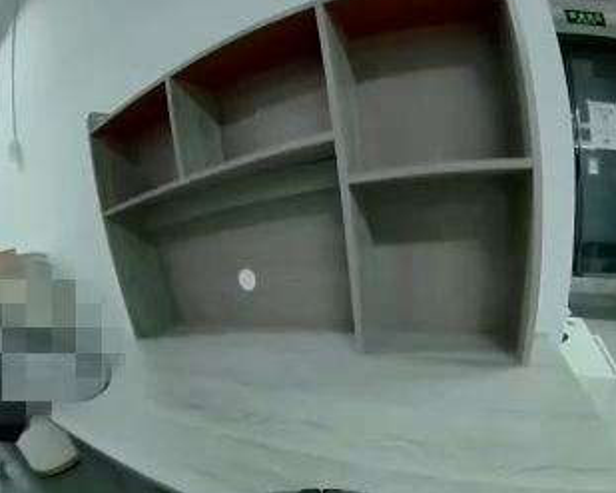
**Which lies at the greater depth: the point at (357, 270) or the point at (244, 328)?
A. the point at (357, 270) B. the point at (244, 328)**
B

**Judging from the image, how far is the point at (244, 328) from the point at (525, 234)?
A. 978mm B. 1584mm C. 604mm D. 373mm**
C

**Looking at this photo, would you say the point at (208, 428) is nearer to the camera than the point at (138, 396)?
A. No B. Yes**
B

